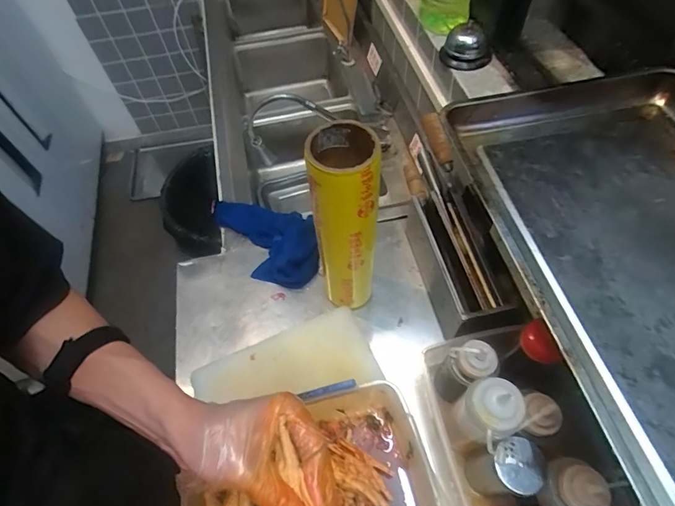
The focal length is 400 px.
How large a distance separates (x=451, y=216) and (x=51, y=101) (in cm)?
192.1

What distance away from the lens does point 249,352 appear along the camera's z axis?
2.251ft

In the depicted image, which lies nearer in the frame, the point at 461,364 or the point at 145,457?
the point at 145,457

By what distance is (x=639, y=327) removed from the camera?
43.9cm

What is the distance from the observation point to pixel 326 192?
49.1cm

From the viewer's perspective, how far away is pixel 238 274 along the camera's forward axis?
78.7 centimetres

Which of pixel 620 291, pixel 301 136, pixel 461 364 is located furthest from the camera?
pixel 301 136

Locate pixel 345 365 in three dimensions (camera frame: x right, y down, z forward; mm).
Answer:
(13, 191, 675)

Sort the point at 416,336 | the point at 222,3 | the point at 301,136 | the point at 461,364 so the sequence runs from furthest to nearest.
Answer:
the point at 222,3, the point at 301,136, the point at 416,336, the point at 461,364

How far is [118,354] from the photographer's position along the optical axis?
366mm

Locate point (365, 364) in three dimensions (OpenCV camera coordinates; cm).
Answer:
(4.7, 18.9, 67.9)

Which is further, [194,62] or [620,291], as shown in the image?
[194,62]

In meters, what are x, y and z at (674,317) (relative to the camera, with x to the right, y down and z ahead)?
(0.379, 0.073, 0.449)

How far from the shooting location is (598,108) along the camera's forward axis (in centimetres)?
61.7

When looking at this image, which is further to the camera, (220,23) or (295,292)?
(220,23)

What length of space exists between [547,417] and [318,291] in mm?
421

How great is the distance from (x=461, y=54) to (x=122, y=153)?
1790 millimetres

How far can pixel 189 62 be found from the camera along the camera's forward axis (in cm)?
166.4

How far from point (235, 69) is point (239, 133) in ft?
1.224

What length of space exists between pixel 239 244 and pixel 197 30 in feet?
3.186

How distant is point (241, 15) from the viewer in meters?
1.446

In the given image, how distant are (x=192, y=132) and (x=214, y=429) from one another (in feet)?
6.114

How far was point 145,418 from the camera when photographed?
34.8 cm
